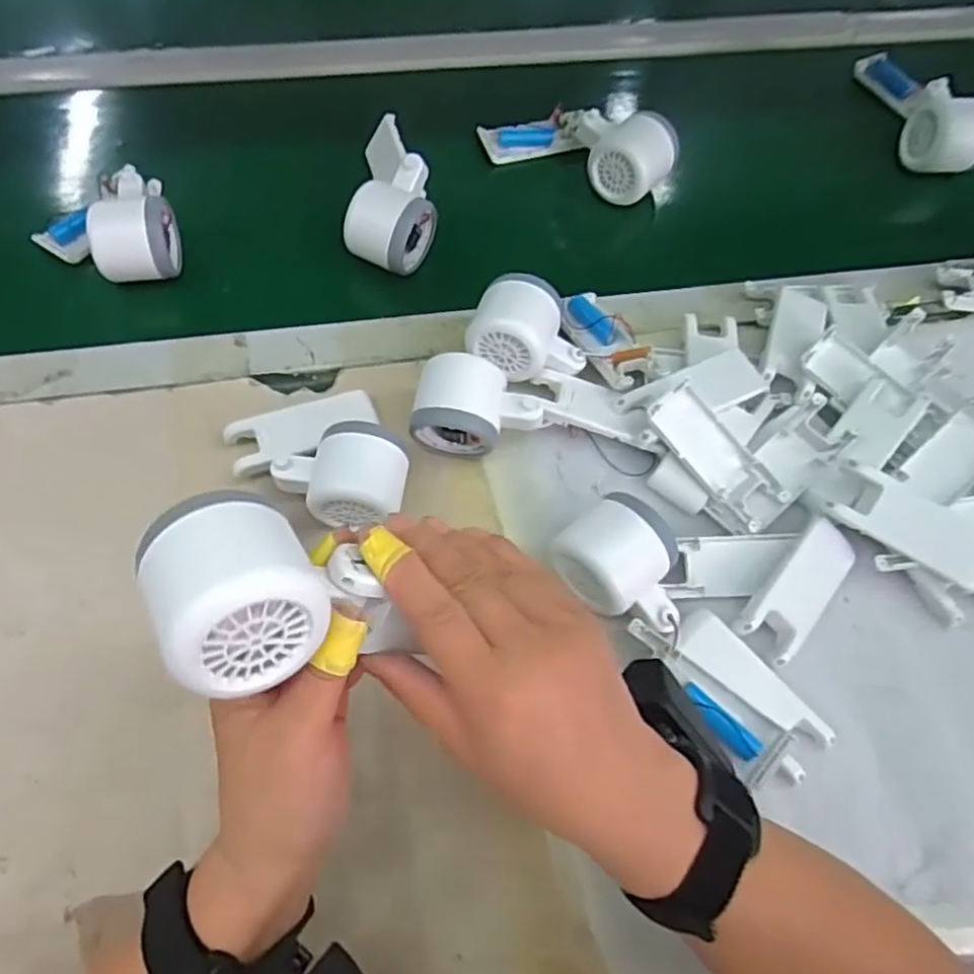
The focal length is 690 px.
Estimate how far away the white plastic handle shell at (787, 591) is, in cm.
43.4
